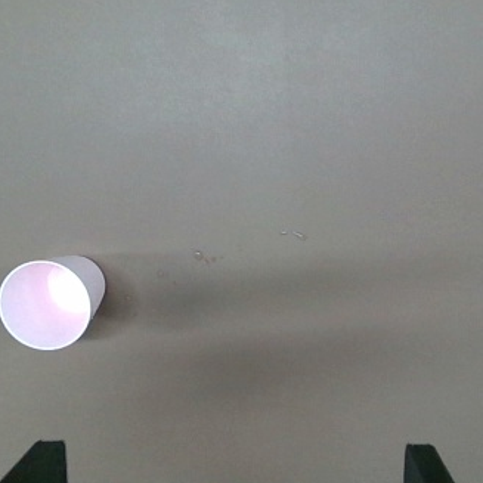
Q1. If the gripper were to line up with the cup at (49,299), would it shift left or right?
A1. left

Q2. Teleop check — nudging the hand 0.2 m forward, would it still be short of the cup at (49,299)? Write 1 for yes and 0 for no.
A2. 1

